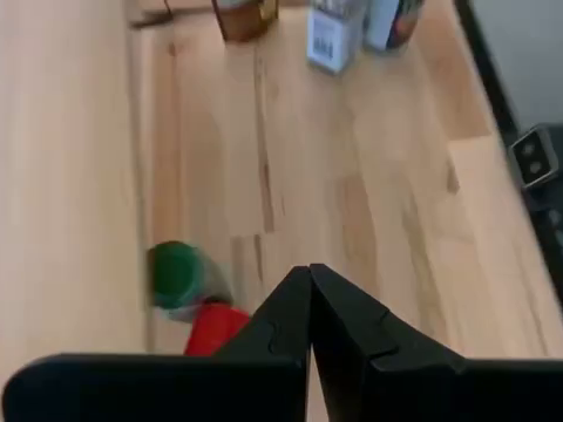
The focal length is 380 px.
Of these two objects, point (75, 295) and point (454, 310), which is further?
point (454, 310)

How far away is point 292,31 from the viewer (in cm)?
43.1

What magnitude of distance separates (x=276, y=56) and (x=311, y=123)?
0.307 ft

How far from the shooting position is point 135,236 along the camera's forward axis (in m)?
0.199

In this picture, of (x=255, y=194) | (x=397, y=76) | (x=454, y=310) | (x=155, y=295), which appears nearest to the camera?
(x=155, y=295)

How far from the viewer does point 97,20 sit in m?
0.253

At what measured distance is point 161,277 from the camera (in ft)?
0.761

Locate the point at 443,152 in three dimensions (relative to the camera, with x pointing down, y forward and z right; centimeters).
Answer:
(-5.7, 37.6, 15.8)

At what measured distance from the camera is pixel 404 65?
16.20 inches

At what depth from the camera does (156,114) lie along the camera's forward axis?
0.400 meters

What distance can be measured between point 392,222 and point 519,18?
30.2cm

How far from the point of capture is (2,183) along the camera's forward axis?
20.8 cm

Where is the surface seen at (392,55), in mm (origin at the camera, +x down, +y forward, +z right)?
(-168, 416, 120)

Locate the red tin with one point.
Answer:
[216, 332]

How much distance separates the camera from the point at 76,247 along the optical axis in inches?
7.74

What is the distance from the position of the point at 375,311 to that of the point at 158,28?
46.2cm

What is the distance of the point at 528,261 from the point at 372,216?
140mm

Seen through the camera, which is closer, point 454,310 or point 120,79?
point 120,79
